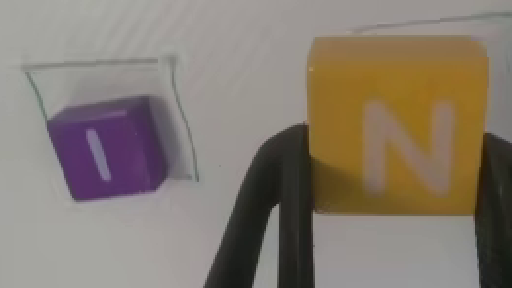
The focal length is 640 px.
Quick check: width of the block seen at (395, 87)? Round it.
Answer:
Approximately 3 centimetres.
